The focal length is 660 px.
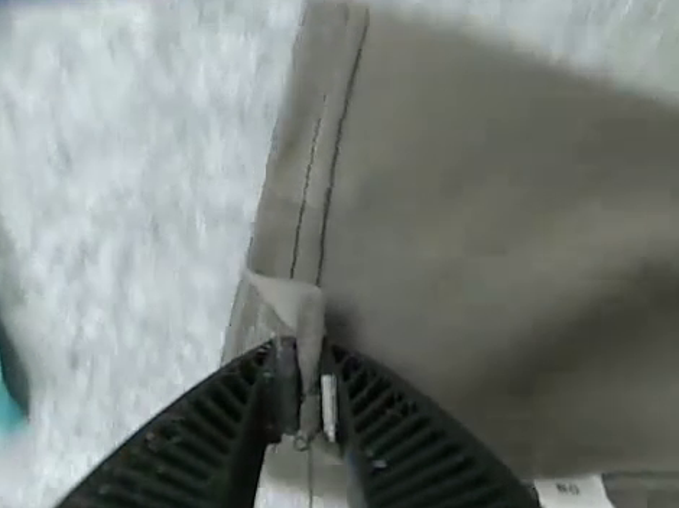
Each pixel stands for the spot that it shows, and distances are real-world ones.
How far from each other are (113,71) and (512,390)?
15.3cm

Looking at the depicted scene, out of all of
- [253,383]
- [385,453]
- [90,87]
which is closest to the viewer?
[385,453]

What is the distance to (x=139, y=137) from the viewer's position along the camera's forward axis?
19.9cm

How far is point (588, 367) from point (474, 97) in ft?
0.292

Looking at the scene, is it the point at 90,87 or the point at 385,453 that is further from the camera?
the point at 90,87

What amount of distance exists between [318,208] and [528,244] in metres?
0.064

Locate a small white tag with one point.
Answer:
(578, 502)

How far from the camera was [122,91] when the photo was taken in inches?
7.70

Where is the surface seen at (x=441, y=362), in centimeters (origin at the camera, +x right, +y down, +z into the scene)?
(3.0, 3.3, 19.8)

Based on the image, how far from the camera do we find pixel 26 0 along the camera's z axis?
188 mm

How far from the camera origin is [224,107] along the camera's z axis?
19.9 cm

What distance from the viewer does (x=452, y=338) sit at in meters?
0.197

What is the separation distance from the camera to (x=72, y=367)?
0.220m

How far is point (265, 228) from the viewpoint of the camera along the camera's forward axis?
202mm

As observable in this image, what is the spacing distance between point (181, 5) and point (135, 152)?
46 mm

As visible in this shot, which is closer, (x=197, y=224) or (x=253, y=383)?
(x=253, y=383)

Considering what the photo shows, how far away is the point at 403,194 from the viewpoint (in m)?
0.198

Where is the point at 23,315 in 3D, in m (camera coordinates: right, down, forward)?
(-0.103, 0.020, 0.214)
